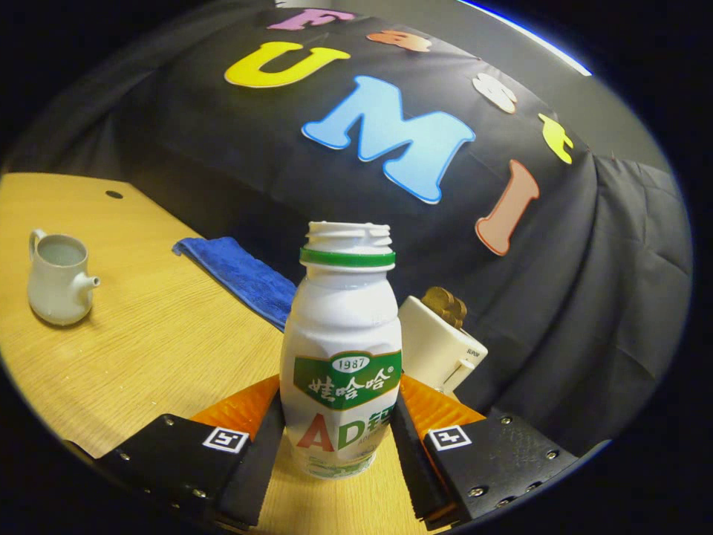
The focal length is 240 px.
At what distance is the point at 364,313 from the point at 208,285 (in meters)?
0.366

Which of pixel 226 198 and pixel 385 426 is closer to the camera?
pixel 385 426

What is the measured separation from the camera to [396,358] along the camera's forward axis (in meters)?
0.092

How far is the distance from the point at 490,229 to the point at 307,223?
0.466 meters

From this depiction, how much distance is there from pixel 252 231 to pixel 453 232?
47.6 cm

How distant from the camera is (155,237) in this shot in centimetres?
36.4

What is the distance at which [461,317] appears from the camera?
40.7cm

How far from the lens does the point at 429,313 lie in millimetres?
391

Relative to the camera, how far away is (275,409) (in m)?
0.089

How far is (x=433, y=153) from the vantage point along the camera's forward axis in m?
0.491

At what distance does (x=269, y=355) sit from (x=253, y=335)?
0.142ft

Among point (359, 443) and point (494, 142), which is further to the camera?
point (494, 142)

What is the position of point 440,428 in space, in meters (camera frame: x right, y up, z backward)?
(0.036, -0.073, -0.071)

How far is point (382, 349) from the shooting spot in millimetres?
85

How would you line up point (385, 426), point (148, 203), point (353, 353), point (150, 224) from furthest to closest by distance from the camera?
point (148, 203) → point (150, 224) → point (385, 426) → point (353, 353)

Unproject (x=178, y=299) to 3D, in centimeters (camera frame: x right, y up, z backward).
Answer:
(-24.7, -4.9, -26.2)

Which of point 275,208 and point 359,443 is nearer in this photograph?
point 359,443

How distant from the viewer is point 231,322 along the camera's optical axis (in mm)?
296

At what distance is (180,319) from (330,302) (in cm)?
25.9

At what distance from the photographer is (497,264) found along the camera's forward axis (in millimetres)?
574

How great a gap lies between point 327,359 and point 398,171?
513mm

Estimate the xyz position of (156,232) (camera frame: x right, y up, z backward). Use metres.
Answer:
(-0.438, 0.094, -0.382)

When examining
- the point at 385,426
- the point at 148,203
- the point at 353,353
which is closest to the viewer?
the point at 353,353
